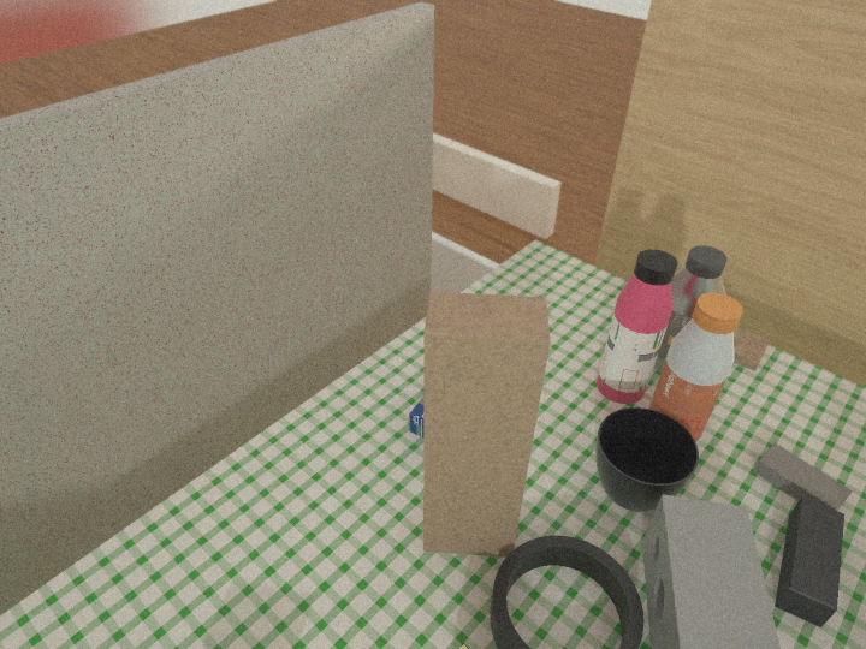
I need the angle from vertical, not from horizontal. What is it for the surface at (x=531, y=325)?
90°
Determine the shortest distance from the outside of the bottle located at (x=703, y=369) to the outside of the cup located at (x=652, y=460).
7 millimetres
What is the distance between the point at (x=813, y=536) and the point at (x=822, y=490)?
54 millimetres
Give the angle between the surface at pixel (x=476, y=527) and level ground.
90°
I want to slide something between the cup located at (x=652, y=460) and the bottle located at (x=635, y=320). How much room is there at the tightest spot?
50 millimetres
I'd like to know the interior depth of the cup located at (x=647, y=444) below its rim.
47 millimetres
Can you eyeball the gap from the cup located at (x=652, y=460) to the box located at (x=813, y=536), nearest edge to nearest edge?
75 millimetres
